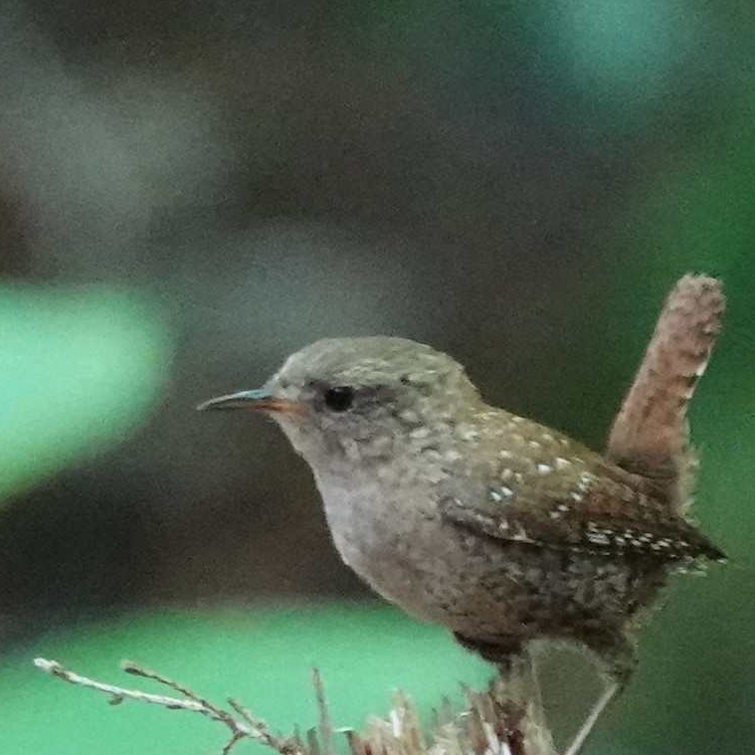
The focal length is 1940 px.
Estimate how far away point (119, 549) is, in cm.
37.0
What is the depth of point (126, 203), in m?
0.361
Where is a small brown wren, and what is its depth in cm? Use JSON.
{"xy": [499, 488], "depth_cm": 29.6}
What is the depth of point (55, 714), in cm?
35.6
